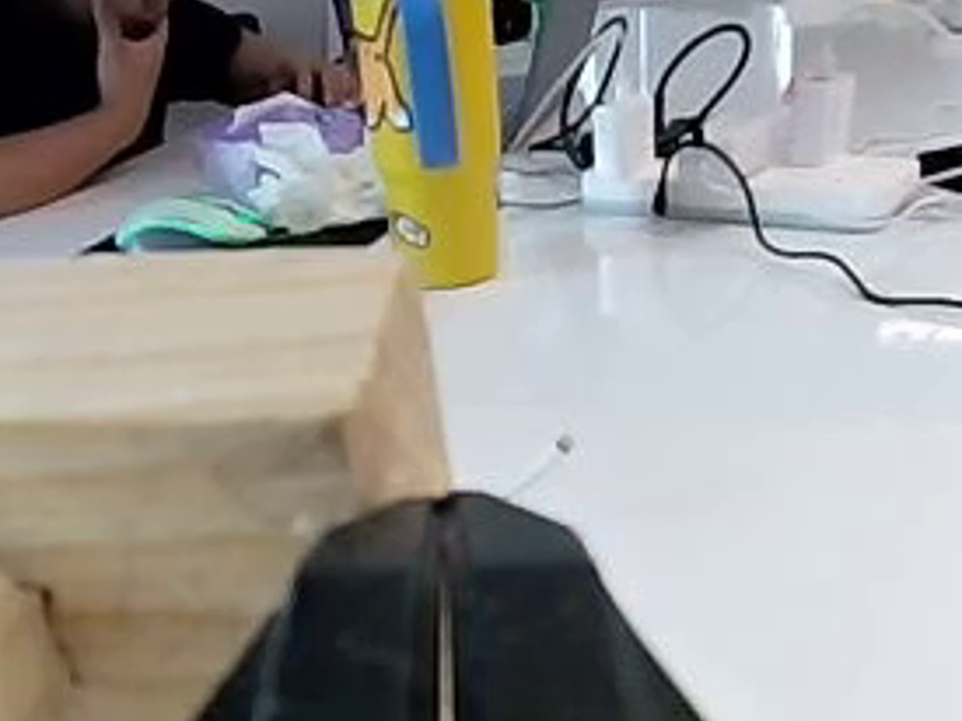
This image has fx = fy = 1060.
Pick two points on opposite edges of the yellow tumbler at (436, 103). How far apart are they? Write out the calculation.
Physical span ≈ 7.9 cm
Endpoints: (364, 110), (496, 99)
Apparent span = sqrt((496 - 364)^2 + (110 - 99)^2) = 132 px
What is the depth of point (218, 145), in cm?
89.3
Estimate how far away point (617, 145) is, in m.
0.78
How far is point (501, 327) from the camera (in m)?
0.62
